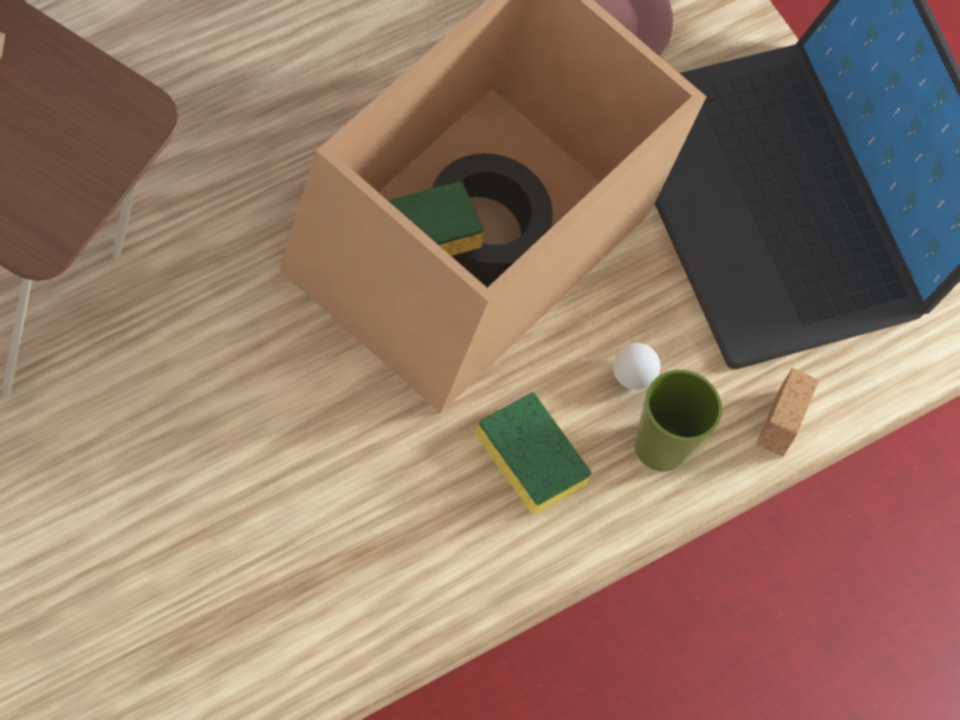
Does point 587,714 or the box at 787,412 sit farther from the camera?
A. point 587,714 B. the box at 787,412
A.
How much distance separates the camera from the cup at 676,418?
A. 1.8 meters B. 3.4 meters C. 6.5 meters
B.
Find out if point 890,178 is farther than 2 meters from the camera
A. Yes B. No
A.
